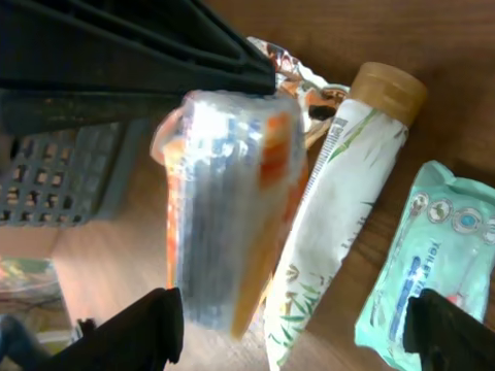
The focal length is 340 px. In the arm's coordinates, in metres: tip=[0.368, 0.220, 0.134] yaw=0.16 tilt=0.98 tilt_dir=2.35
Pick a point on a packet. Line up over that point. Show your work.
Packet: pixel (232, 207)
Going straight down, the gripper lands at: (449, 300)
Error right in the picture ≈ 0.000 m
Error up in the picture ≈ 0.024 m
Picture right, in the arm's axes = (cos(yaw), sin(yaw)) = (cos(0.16), sin(0.16)) = (0.987, 0.159)
Picture up, in the arm's axes = (-sin(yaw), cos(yaw)) = (-0.159, 0.987)
Move = error right × picture right + error up × picture up = 0.000 × (0.987, 0.159) + 0.024 × (-0.159, 0.987) = (-0.004, 0.024) m
Goal = tip + move = (0.368, 0.220) + (-0.004, 0.024) = (0.364, 0.244) m
Length of the move = √((-0.004)² + 0.024²) = 0.024 m
Lined up to begin with (within 0.02 m)? 0.024 ≥ 0.02, so no
